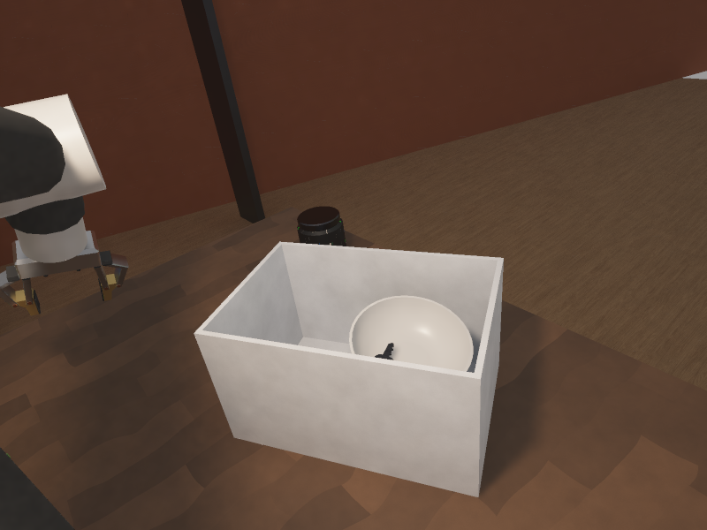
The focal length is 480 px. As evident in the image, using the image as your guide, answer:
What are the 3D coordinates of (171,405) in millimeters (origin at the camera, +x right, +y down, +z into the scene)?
(-253, 194, 667)

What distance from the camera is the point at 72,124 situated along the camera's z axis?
449 millimetres

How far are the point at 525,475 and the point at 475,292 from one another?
210 mm

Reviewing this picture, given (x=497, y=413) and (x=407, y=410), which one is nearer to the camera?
(x=407, y=410)

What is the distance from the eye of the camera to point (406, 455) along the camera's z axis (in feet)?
1.650

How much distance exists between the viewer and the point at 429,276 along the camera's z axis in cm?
61.0

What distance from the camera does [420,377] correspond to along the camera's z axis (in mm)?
435

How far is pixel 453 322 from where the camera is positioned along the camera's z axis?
57.7 centimetres

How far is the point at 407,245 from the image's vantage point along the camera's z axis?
86.72 inches

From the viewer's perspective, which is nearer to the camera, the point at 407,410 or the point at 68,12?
the point at 407,410

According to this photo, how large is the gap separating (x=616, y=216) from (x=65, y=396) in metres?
2.225

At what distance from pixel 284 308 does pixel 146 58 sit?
7.338 feet

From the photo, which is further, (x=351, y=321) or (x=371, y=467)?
(x=351, y=321)

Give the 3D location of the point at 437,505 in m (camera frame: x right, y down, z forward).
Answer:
(0.086, 0.249, 0.498)

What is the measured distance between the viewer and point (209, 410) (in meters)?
0.650

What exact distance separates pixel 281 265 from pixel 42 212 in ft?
0.942

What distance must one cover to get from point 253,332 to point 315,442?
6.24 inches

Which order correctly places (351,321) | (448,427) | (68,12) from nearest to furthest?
(448,427), (351,321), (68,12)

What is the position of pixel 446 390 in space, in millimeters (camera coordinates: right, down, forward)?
(84, 113, 432)

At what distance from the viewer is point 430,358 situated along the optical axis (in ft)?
1.883

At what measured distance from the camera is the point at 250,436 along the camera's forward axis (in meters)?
0.591

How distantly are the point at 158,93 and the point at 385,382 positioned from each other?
2.495 metres

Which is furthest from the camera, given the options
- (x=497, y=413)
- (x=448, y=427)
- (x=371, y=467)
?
(x=497, y=413)
